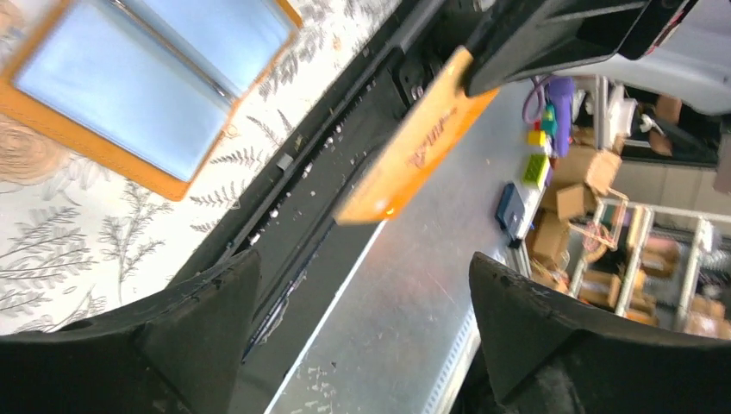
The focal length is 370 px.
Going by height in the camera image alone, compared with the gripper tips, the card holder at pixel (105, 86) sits higher.
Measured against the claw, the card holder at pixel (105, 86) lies left.
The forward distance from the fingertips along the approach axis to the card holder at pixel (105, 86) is 96mm.
